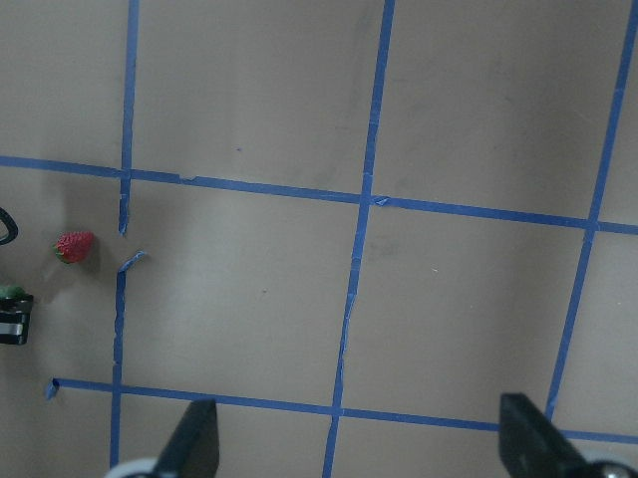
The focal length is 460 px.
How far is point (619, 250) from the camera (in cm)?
48.2
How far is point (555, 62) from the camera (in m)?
0.448
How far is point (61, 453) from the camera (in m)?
0.525
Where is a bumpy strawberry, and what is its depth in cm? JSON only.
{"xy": [72, 248], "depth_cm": 45.5}
